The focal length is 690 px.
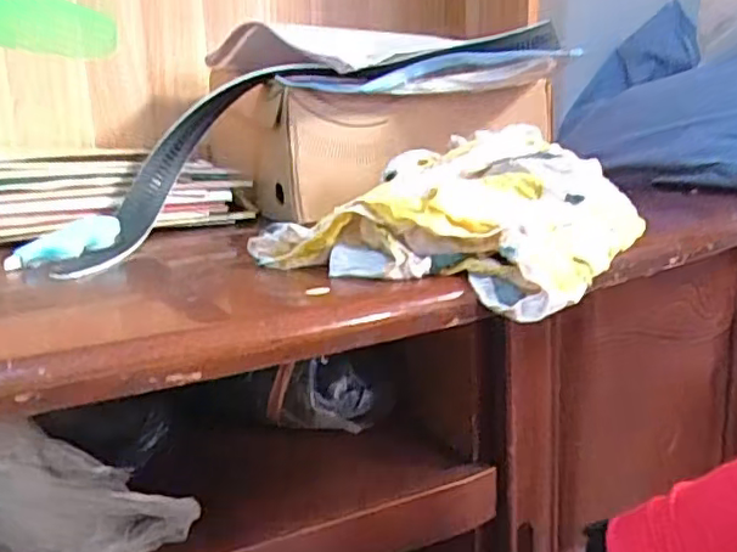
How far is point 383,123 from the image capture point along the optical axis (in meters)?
0.72

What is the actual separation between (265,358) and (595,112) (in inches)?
34.31

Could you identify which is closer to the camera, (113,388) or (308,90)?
(113,388)

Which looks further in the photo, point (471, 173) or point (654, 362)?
point (654, 362)

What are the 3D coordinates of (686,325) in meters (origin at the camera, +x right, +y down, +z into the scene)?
(0.316, 0.049, 0.683)

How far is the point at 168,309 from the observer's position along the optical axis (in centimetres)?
68.8

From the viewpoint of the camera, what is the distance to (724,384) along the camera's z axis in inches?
29.22

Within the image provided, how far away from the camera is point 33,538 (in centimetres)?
50.4

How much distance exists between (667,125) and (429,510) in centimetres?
57.4

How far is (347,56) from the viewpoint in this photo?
878 millimetres

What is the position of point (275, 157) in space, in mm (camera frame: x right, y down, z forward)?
(-98, -125, 725)

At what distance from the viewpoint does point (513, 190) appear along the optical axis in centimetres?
52.2

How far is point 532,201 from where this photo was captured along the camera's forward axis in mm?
507

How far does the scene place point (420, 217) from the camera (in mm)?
444

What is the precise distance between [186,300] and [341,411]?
0.639 ft

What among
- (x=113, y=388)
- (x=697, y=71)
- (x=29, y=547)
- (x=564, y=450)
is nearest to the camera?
(x=113, y=388)

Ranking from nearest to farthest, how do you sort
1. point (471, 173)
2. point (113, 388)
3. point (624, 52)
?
1. point (113, 388)
2. point (471, 173)
3. point (624, 52)

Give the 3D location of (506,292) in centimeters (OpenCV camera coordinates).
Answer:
(8.8, 1.0, 43.7)

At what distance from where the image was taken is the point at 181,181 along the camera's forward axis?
71.2cm

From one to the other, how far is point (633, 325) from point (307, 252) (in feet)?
1.11

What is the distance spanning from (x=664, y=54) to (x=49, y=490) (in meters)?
1.03

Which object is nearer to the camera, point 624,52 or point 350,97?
point 350,97

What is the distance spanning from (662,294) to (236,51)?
0.54m
